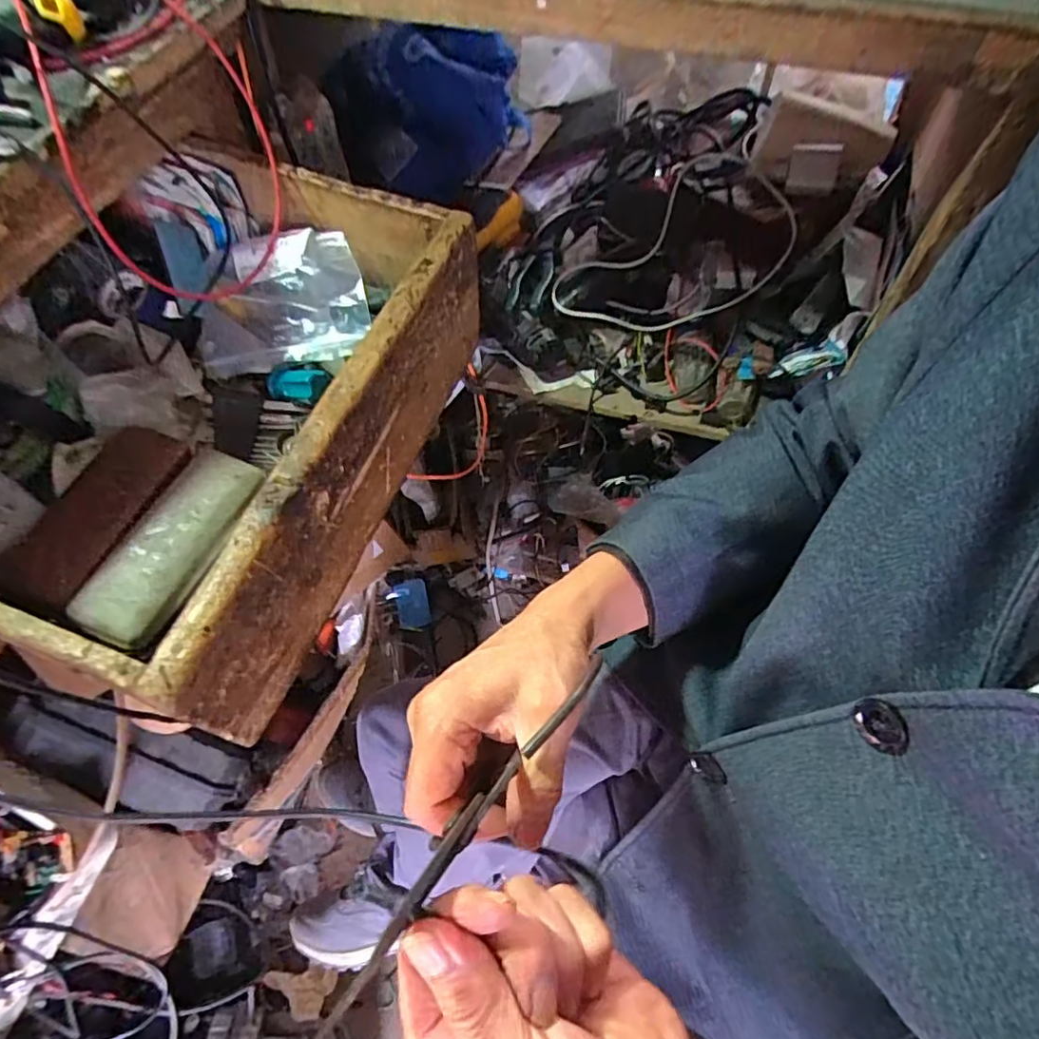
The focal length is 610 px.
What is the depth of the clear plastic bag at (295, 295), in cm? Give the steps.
Endpoints: (201, 315), (371, 315)
Actual size: about 13.6 cm
Size in the image = 371 - 201 = 170 px
Distance from the camera = focal length * actual size / size in the image = 610 * 13.6 / 170 = 48.8 cm
